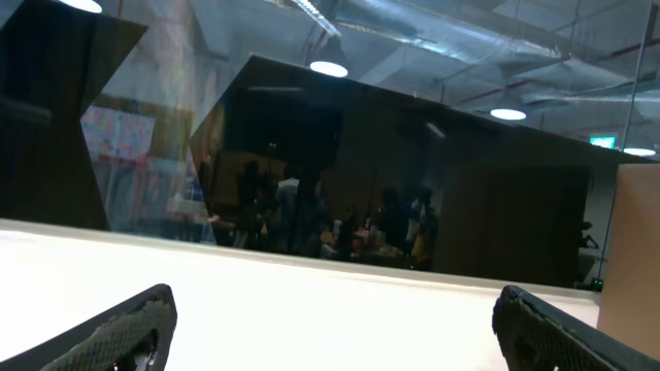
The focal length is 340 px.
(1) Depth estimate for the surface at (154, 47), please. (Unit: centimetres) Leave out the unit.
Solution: 66.5
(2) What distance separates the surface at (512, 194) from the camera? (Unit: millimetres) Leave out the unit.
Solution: 898
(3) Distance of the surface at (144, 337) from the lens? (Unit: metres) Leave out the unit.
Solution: 0.081
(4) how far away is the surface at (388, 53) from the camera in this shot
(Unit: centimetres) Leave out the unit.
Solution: 78.7
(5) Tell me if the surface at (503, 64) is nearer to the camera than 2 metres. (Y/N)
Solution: Y.
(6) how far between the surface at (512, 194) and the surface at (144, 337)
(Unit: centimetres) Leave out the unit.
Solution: 97.3
